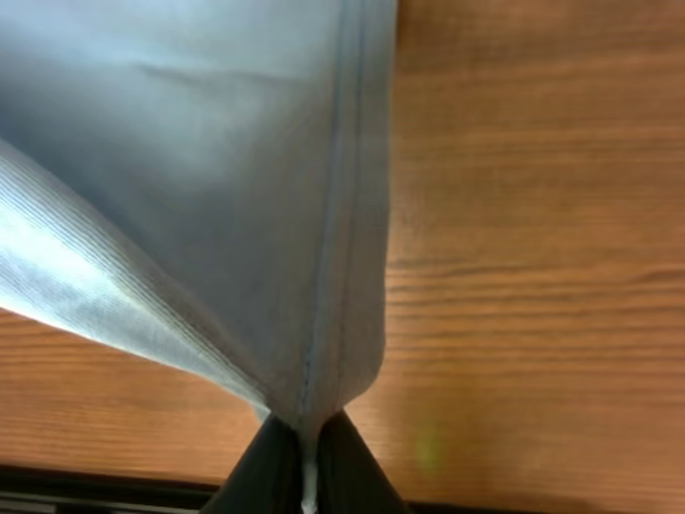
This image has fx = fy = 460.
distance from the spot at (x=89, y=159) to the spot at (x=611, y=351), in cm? approximately 25.1 centimeters
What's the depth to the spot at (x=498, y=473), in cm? approximately 29.3 centimeters
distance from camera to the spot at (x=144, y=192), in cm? approximately 19.1 centimeters
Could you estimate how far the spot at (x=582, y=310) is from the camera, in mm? approximately 215 millimeters
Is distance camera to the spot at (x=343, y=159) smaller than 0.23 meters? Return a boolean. true
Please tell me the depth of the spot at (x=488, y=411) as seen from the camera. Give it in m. approximately 0.259 meters
